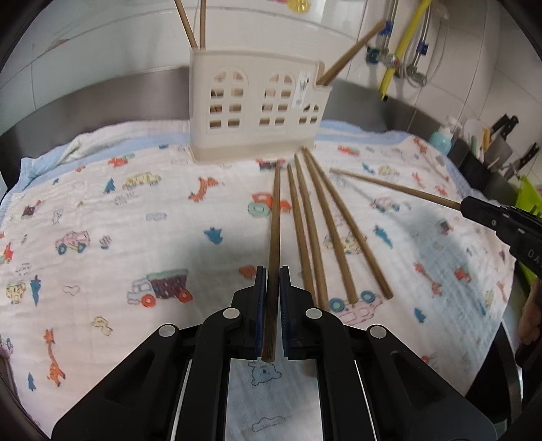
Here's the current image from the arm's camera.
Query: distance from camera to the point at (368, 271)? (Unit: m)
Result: 0.177 m
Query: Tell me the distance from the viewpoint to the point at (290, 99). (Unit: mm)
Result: 230 mm
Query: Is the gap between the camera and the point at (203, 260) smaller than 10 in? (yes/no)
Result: Yes
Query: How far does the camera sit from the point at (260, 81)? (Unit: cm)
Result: 19.5 cm
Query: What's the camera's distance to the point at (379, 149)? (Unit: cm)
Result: 39.0 cm
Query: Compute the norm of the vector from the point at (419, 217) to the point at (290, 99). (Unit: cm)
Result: 24.5 cm
